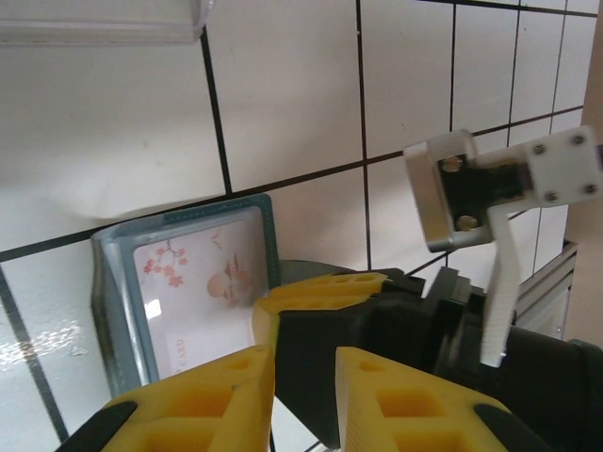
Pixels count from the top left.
**Does the extended centerline of the gripper come within 4 cm of the card holder at (112, 321)? True or false?**
false

**How far away from the viewer does the card holder at (112, 321) sit? (Unit: cm)**
16.5 cm

